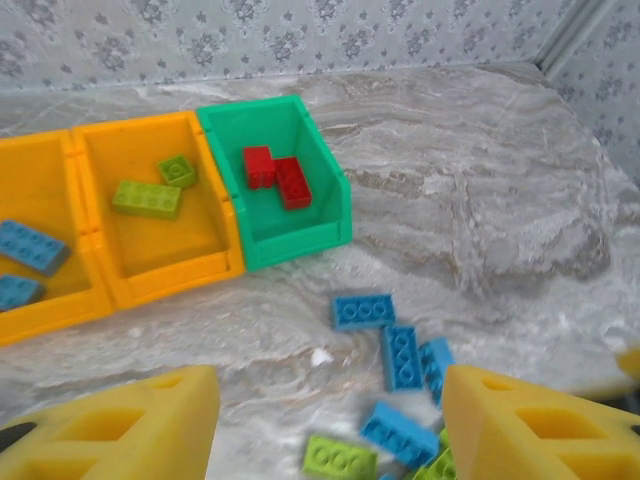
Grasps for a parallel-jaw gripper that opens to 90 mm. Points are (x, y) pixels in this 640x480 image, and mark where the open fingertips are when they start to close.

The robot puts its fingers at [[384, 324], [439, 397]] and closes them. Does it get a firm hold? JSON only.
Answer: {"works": false, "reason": "blocked"}

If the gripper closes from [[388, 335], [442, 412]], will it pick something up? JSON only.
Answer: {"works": false, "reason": "finger_hits_object"}

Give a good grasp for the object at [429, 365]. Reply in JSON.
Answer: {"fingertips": [[374, 352], [448, 362]]}

